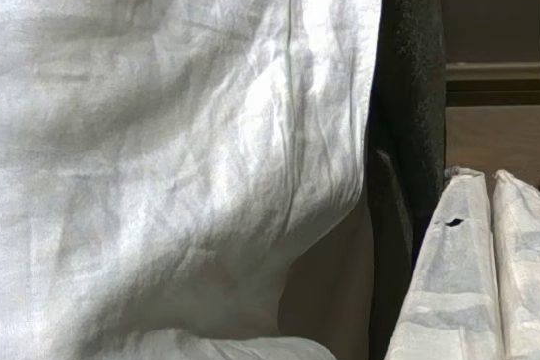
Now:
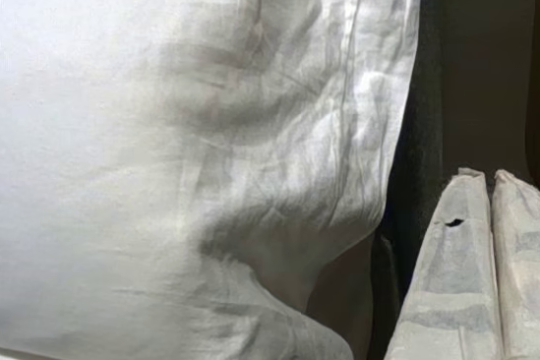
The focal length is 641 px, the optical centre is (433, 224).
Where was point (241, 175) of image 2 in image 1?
[136, 209]
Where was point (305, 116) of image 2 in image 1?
[233, 78]
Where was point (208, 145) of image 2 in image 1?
[73, 178]
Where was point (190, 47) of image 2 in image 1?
[14, 26]
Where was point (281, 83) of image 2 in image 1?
[189, 38]
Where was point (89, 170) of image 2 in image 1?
out of view
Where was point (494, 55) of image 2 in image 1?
out of view
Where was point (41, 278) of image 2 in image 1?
out of view
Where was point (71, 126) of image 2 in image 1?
out of view
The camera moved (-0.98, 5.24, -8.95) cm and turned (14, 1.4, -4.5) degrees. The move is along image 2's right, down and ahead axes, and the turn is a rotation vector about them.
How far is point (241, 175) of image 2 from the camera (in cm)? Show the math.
Match in image 1: (136, 209)
Lens distortion: small
With the camera's turn undone = (136, 209) rotated by (-14, -1.4, 4.5) degrees = (106, 344)
Parallax in y = 344 − 175 = 169 px
Pixels from centre = 344 − 224 = 120 px
Depth = (focal length × move down − pixels from centre × move ahead) ÷ parallax = (641 × 5.24 − 120 × (-8.95)) ÷ 169 = (3358.84 − (-1074)) ÷ 169 = 4432.84 ÷ 169 = 26.2 cm
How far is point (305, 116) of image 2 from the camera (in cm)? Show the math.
Match in image 1: (233, 78)
Lens distortion: small
With the camera's turn undone = (233, 78) rotated by (-14, -1.4, 4.5) degrees = (227, 221)
Parallax in y = 221 − 116 = 105 px
Pixels from centre = 221 − 224 = -3 px
Depth = (focal length × move down − pixels from centre × move ahead) ÷ parallax = (641 × 5.24 − (-3) × (-8.95)) ÷ 105 = (3358.84 − 26.85) ÷ 105 = 3331.99 ÷ 105 = 31.7 cm
